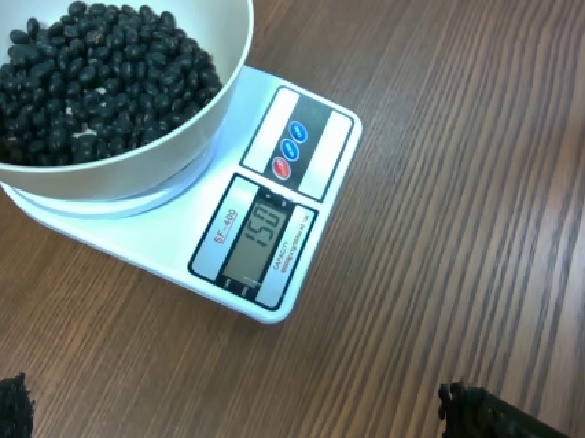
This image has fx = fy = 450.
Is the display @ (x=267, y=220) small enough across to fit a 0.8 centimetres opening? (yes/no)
No
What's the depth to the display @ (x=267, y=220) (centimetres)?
Roughly 26.3 centimetres from the viewpoint.
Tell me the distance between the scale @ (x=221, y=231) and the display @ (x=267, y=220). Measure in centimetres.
Straight line: 2.8 centimetres.
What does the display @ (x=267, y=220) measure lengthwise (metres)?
Roughly 0.051 metres at its longest.
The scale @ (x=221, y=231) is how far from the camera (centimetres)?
The scale @ (x=221, y=231) sits about 25.6 centimetres away.
